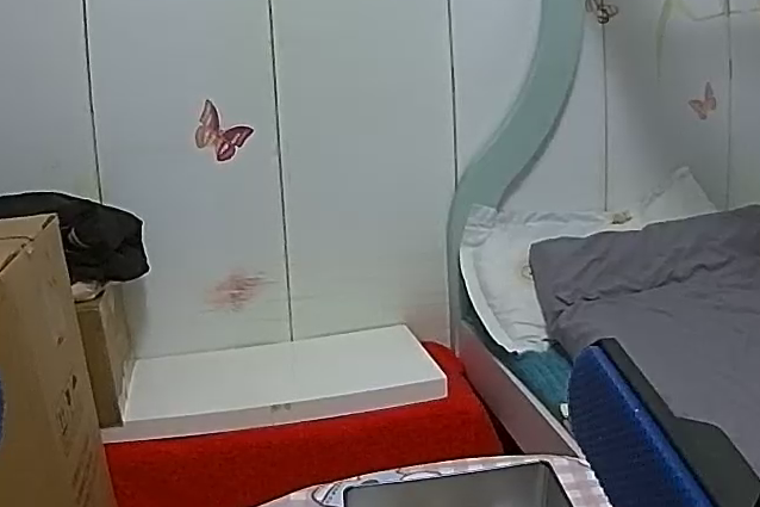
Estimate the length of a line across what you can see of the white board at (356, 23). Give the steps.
Actual size ≈ 37.7 cm
Endpoints: (274, 28), (447, 18)
Size in pixels = √((447 - 274)² + (28 - 18)²) = 173 px
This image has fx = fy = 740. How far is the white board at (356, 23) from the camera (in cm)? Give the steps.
Depth = focal length · actual size / size in pixels = 740 · 37.7 / 173 = 161.3 cm
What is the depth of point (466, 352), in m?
1.568
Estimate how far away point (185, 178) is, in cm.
155.9
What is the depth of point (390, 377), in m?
1.383
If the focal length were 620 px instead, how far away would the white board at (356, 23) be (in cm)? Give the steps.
Depth = focal length · actual size / size in pixels = 620 · 37.7 / 173 = 135.1 cm
